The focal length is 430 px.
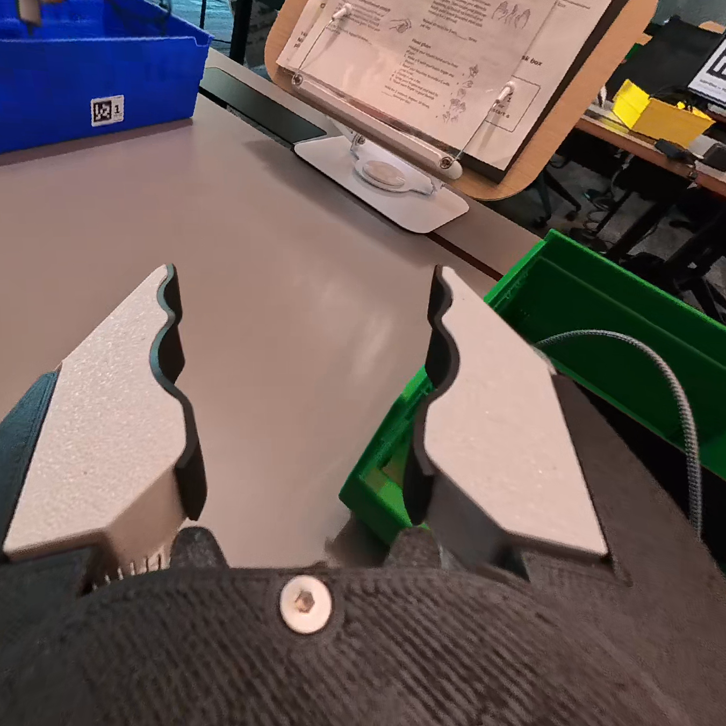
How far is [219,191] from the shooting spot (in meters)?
0.433

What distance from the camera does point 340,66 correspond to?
16.76 inches

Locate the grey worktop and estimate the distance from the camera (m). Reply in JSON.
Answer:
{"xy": [69, 261], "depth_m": 0.303}

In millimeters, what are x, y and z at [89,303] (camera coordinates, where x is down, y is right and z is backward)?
(-44, -200, -288)

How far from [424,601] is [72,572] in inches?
1.74

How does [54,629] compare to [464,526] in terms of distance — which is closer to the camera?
[54,629]

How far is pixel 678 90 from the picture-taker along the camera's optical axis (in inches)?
82.51

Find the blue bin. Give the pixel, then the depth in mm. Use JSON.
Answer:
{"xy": [41, 83], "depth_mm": 326}

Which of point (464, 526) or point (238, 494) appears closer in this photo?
point (464, 526)

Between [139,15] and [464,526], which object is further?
[139,15]

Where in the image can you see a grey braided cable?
(660, 361)

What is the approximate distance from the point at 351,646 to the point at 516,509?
3.2 cm

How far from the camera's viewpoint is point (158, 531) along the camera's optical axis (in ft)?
0.230

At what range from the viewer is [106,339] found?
0.293 ft

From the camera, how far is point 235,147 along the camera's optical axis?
50.6cm

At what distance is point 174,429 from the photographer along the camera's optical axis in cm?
7.4

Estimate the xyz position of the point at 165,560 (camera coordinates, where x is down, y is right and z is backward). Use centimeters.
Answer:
(3.2, -3.3, -7.4)

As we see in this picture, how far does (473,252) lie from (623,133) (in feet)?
4.210

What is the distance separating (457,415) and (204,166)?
48.2cm

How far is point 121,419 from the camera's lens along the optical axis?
0.074 m
